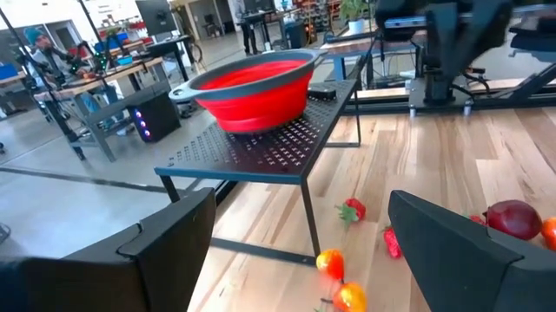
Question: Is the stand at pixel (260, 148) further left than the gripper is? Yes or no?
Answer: yes

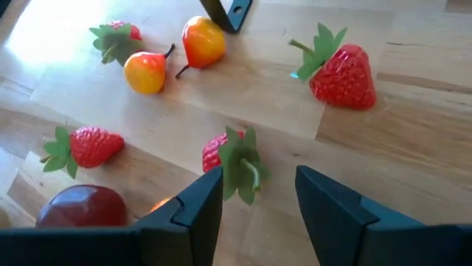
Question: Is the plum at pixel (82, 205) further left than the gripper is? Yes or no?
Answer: yes

